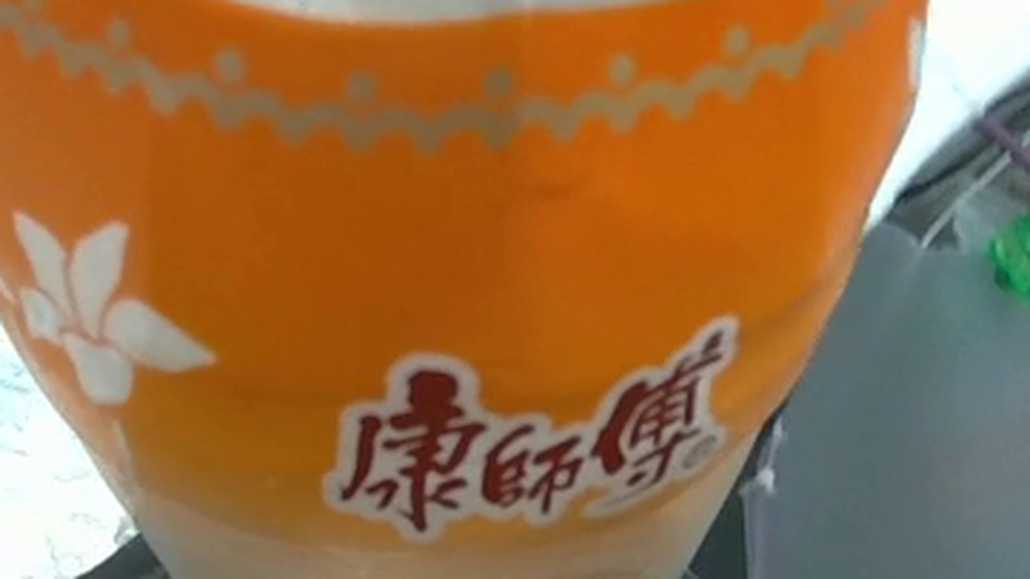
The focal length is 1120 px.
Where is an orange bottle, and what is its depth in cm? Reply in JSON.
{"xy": [415, 55], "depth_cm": 4.4}
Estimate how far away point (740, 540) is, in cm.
53.8
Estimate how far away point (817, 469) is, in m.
0.59
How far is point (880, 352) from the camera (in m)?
0.68
